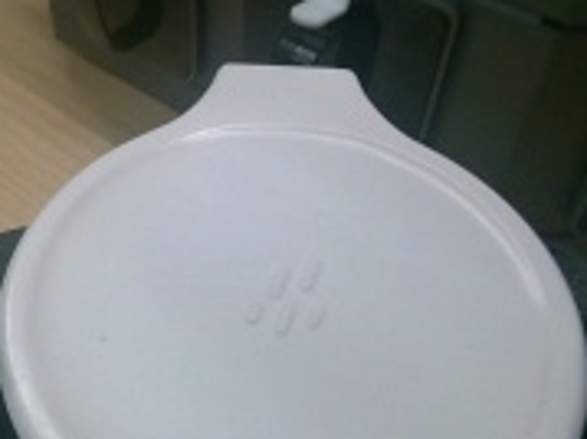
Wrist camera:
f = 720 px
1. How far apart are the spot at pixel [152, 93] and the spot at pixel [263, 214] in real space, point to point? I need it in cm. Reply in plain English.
Approximately 33.0 centimetres.
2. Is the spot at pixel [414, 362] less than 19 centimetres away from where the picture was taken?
yes
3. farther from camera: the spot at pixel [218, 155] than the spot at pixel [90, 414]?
yes
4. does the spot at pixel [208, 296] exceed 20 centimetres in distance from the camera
no
